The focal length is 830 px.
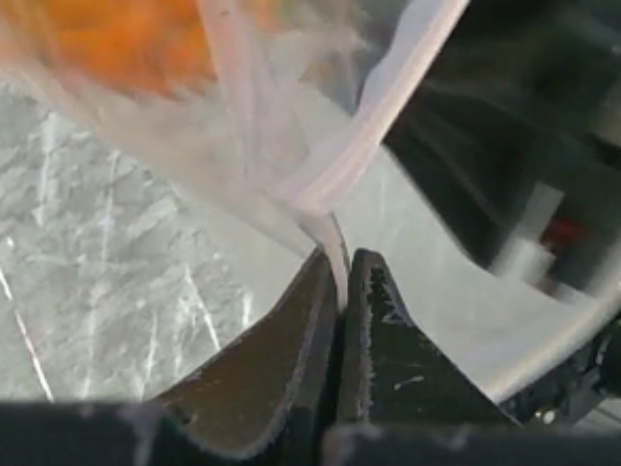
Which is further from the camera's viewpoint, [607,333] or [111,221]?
[607,333]

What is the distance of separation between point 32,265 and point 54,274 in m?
0.010

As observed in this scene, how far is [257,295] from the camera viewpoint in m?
0.432

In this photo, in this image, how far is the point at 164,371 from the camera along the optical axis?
414 millimetres

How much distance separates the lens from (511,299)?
0.544 m

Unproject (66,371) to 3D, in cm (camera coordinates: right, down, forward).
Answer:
(-10.8, 6.1, 38.7)

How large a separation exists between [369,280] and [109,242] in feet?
0.902

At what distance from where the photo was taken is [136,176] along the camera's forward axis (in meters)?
0.378

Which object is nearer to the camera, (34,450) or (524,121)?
(34,450)

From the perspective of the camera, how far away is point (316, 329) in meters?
0.104

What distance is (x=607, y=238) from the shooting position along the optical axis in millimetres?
187

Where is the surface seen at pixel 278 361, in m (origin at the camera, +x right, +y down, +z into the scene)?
(-0.003, 0.014, 0.093)

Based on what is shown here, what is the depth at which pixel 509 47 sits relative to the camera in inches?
6.97

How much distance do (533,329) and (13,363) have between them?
33.8cm

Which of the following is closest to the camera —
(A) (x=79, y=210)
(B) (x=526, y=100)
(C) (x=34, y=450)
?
(C) (x=34, y=450)

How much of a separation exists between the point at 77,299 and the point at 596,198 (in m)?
0.261

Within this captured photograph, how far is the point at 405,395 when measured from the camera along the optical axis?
0.083 meters
